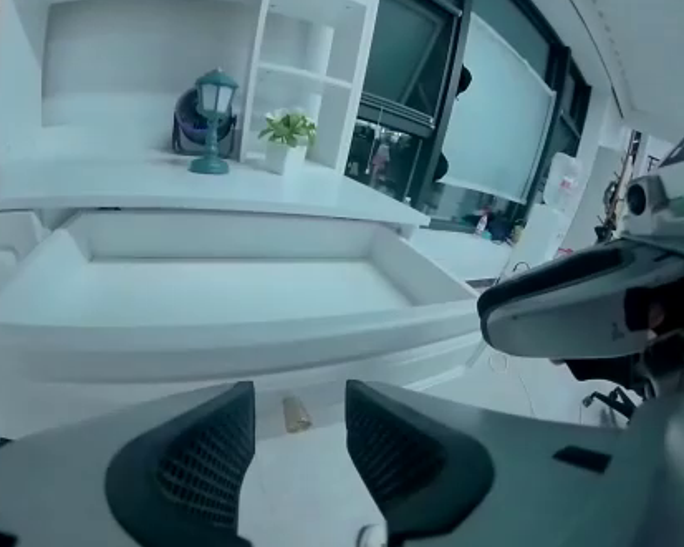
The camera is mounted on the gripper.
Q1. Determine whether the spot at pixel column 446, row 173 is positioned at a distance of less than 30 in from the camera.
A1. No.

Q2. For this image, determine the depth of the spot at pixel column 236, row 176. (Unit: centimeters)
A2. Roughly 41.4 cm.

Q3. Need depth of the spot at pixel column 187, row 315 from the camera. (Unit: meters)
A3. Roughly 0.273 m.

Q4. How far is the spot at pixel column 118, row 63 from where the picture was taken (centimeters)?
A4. Roughly 44.3 cm.

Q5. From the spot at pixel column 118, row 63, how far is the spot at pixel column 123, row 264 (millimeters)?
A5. Roughly 761 mm.

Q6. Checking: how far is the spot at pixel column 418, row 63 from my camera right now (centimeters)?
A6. Roughly 128.8 cm.

